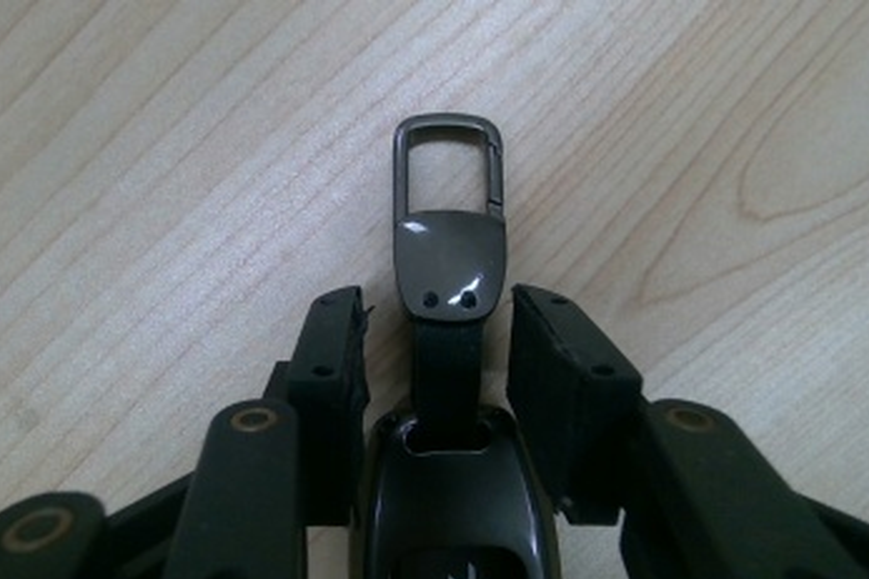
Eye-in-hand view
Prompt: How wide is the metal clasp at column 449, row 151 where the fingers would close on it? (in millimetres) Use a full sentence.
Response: The metal clasp at column 449, row 151 is approximately 17 mm in width.

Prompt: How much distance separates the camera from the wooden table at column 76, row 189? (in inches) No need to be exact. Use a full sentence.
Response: Looking through the camera, the wooden table at column 76, row 189 is about 5 in away.

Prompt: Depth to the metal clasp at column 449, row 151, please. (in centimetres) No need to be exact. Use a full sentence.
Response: The distance between the lens and the metal clasp at column 449, row 151 is 11 cm.

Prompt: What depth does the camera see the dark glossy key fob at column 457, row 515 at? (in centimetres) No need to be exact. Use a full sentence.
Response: The estimated depth of the dark glossy key fob at column 457, row 515 from the camera is 8 cm.

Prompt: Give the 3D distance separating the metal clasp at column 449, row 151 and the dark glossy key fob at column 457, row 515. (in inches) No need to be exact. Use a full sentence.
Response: The metal clasp at column 449, row 151 and the dark glossy key fob at column 457, row 515 are 3 in apart.

